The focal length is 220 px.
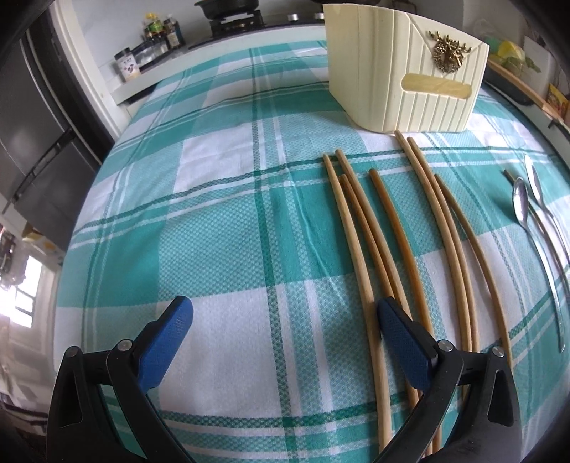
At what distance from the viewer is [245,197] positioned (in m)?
0.161

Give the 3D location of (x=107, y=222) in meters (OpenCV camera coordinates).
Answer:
(-0.186, -0.015, 0.178)

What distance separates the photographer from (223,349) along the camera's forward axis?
0.109 m

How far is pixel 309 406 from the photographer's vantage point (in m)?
0.087

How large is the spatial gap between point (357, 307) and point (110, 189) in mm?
287

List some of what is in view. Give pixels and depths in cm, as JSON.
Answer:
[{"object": "teal checked cloth", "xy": [221, 232], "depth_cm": 14.8}, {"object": "cream utensil holder", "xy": [403, 68], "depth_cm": 11.9}]

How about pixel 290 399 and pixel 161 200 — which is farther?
pixel 161 200

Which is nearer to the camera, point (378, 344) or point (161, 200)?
point (378, 344)

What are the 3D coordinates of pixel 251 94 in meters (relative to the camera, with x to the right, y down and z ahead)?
(-0.044, -0.195, 0.257)

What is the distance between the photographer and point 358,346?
10.0cm

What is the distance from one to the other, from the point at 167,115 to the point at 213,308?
316 mm

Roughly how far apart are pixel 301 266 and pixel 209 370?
8.2cm

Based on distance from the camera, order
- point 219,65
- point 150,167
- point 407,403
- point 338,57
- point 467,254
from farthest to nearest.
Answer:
point 219,65 > point 150,167 > point 338,57 > point 467,254 > point 407,403

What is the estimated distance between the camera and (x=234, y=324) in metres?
0.116

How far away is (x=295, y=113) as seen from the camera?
0.697ft

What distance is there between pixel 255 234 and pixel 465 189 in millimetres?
179

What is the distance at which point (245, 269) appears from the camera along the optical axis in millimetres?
132

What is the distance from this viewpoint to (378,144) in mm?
174
